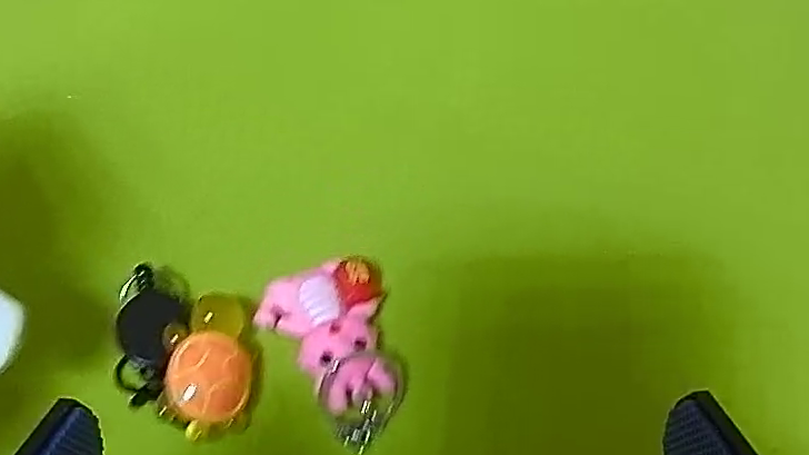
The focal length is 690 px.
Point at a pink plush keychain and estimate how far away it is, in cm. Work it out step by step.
Position in the image: (331, 303)
Opposite edges: (299, 273), (396, 404)
Size in the image = sqrt((396 - 299)^2 + (404 - 273)^2) = 163 px
Actual size: about 4.6 cm
Depth = focal length * actual size / size in the image = 690 * 4.6 / 163 = 19.5 cm
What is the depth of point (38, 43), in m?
0.283
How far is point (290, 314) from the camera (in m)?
0.194
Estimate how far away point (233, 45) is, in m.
0.270
